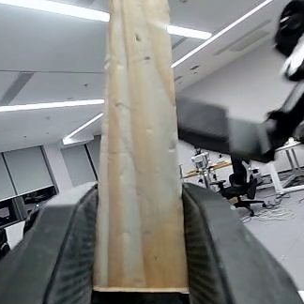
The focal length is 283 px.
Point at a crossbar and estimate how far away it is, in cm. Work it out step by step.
Pixel: (138, 96)
Edges: (102, 130), (177, 130)
Span in the image = 177 - 102 = 75 px
Real span ≈ 2.6 cm
Distance from the camera = focal length × real span / span in the image = 283 × 2.6 / 75 = 9.8 cm
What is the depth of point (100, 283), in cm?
8.1
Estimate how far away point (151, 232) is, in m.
0.085
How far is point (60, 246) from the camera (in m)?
0.062
